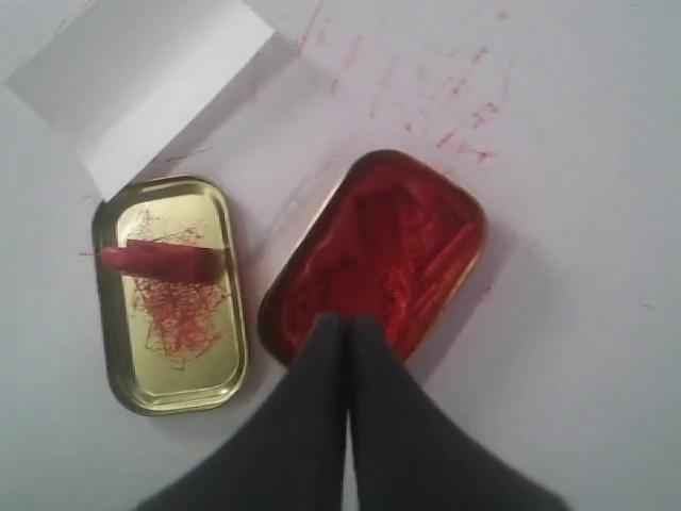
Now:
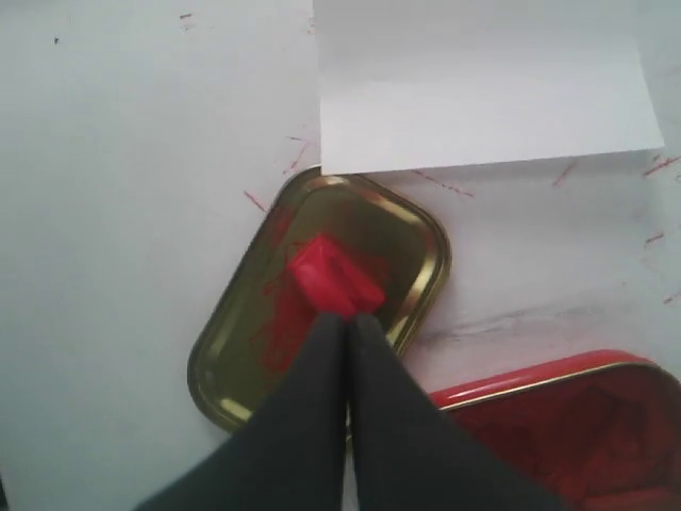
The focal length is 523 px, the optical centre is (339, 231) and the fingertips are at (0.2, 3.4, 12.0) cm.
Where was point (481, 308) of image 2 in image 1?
[270, 208]
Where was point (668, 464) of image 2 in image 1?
[449, 205]
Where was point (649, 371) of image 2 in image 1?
[376, 157]
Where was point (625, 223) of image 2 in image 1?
[310, 90]
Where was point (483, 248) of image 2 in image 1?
[242, 171]
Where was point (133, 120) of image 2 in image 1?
out of view
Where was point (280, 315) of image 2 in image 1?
[152, 314]
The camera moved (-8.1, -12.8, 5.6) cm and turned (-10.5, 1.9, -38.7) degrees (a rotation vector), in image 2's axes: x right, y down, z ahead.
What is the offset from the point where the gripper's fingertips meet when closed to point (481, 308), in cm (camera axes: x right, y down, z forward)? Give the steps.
Match in image 1: (270, 208)
Lens distortion: small
Corrected for the turn = (270, 208) rotated by (10.5, -1.9, 38.7) degrees = (314, 71)
Parallax in y = 71 - 308 = -237 px
Pixels from centre = 71 - 231 = -160 px
Depth = (focal length * move down - pixels from centre * move ahead) / parallax = (523 * (-12.8) - (-160) * 5.6) / (-237) = (-6694.4 - (-896)) / (-237) = -5798.4 / (-237) = 24.5 cm
Right of the camera = (x - centre x) * depth / focal length = (481 - 339) * 24.5 / 523 = 6.7 cm
Down from the camera = (y - centre y) * depth / focal length = (308 - 231) * 24.5 / 523 = 3.6 cm
Offset = (right, down, depth) - fingertips = (6.7, 3.6, 24.5) - (0.2, 3.4, 12.0) = (6.5, 0.2, 12.5) cm
Between the fingers? no
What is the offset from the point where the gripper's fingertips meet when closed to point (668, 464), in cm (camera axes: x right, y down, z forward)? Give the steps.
Match in image 1: (449, 205)
Lens distortion: small
Corrected for the turn = (449, 205) rotated by (10.5, -1.9, 38.7) degrees = (457, 185)
Parallax in y = 185 - 464 = -279 px
Pixels from centre = 185 - 231 = -46 px
Depth = (focal length * move down - pixels from centre * move ahead) / parallax = (523 * (-12.8) - (-46) * 5.6) / (-279) = (-6694.4 - (-257.6)) / (-279) = -6436.8 / (-279) = 23.1 cm
Right of the camera: about 14.4 cm
Down from the camera: about 10.2 cm
Offset = (right, down, depth) - fingertips = (14.4, 10.2, 23.1) - (0.2, 3.4, 12.0) = (14.2, 6.8, 11.1) cm
Between the fingers? no
